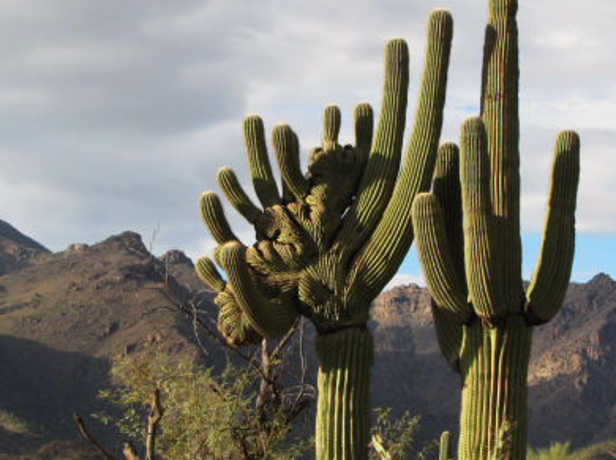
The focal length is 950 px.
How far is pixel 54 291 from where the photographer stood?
72719mm

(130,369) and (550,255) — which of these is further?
(130,369)

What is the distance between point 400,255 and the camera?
10.1 metres

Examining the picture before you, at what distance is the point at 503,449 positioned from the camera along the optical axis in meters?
7.84

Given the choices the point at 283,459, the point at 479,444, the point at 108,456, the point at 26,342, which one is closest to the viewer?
the point at 479,444

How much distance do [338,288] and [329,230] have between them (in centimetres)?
73

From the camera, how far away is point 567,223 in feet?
29.6

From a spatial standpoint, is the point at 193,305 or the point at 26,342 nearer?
the point at 193,305

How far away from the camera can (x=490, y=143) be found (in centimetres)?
918

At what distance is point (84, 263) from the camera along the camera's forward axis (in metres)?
75.4

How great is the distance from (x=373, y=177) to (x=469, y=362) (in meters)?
2.57

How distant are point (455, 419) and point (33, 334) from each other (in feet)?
114

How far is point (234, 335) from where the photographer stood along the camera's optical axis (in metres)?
10.6

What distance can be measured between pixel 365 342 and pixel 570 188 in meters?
2.62

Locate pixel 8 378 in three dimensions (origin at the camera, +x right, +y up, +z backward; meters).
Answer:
(-18.73, -9.29, -58.99)

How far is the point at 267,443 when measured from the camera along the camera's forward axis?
12.1m

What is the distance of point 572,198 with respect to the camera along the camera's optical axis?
906cm

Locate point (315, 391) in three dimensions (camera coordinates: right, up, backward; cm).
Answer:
(10, -234, -1375)

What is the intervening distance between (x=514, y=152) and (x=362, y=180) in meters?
2.02

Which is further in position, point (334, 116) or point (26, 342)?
point (26, 342)

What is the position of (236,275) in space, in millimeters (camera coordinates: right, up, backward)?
(-720, -459, -9500)

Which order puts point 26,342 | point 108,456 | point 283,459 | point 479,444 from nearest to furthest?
point 479,444 < point 108,456 < point 283,459 < point 26,342

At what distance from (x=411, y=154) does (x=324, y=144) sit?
1.25m
